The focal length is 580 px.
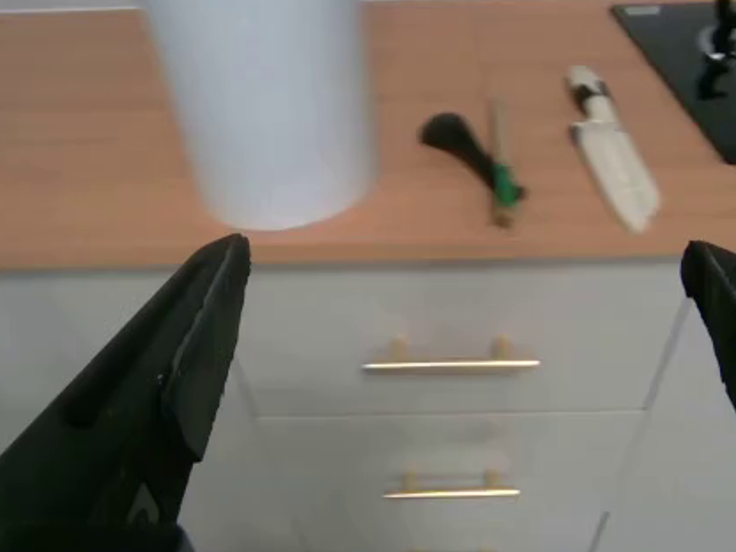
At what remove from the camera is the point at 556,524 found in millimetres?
675

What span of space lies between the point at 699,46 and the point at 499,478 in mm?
490

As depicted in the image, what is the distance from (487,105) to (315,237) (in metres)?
0.205

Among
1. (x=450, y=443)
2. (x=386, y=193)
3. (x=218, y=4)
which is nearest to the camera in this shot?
(x=218, y=4)

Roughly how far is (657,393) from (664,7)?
0.432 m

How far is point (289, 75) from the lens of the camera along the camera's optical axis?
1.100 ft

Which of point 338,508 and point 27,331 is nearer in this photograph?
point 27,331

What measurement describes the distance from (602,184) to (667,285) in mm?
84

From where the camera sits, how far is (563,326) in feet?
1.378

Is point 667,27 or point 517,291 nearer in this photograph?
point 517,291

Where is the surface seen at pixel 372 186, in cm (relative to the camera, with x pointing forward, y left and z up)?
(41.1, -0.3, 6.4)

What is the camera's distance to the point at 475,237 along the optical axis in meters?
0.367

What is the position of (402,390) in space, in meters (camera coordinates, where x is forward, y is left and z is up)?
(0.500, -0.029, -0.100)

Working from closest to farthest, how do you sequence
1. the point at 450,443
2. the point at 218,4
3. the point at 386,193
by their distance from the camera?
1. the point at 218,4
2. the point at 386,193
3. the point at 450,443

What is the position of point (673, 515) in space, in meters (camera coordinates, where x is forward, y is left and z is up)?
(0.609, -0.342, -0.271)

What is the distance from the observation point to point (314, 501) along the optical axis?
0.684 metres

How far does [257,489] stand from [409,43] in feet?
1.698

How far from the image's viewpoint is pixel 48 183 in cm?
46.0

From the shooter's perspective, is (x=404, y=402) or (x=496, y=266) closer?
(x=496, y=266)

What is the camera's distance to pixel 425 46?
56.4cm

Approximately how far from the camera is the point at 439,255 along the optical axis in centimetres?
37.2

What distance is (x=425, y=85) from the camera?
0.510 m

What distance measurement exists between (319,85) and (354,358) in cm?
22.1
